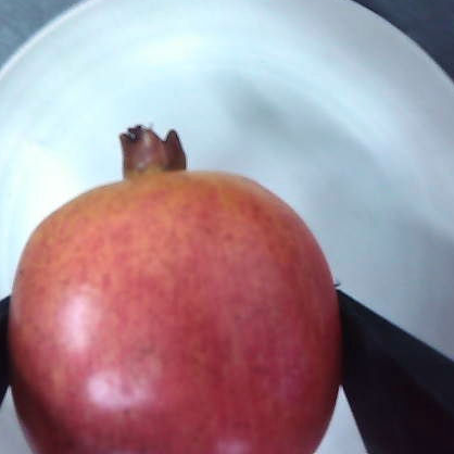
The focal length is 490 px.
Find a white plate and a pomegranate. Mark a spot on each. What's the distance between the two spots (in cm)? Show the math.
White plate: pixel (287, 87), depth ≈ 18.3 cm
Pomegranate: pixel (173, 324), depth ≈ 8.3 cm
Offset across the image ≈ 7.4 cm
Depth offset = 18.3 - 8.3 = 10.0 cm
Total distance = sqrt(offset across the image^2 + depth offset^2) = sqrt(7.4^2 + 10.0^2) = 12.4 cm
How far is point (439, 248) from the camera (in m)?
0.172
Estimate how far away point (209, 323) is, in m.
0.083
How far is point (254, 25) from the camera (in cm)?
17.3
